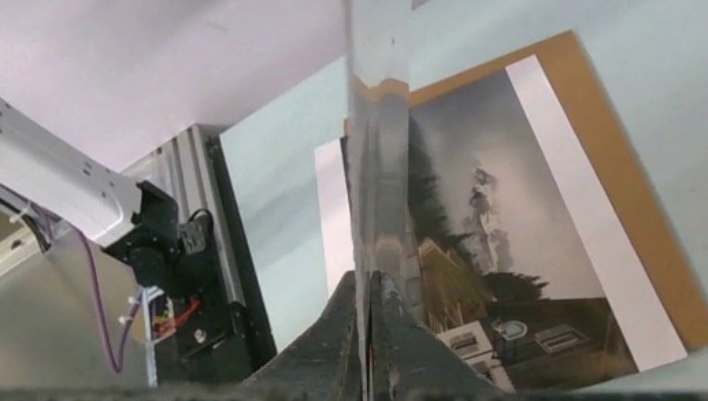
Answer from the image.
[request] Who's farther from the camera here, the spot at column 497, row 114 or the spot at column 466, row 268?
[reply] spot at column 497, row 114
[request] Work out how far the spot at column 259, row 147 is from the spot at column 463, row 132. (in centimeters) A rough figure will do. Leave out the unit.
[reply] 31
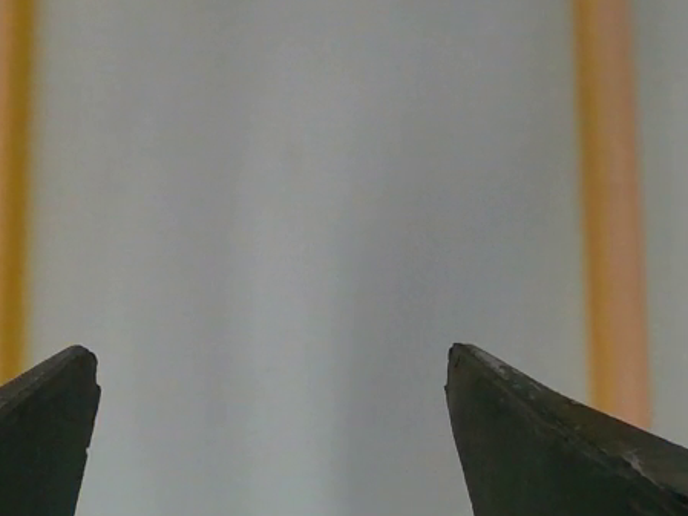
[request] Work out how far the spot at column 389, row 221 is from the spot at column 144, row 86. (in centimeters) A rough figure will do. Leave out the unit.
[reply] 16
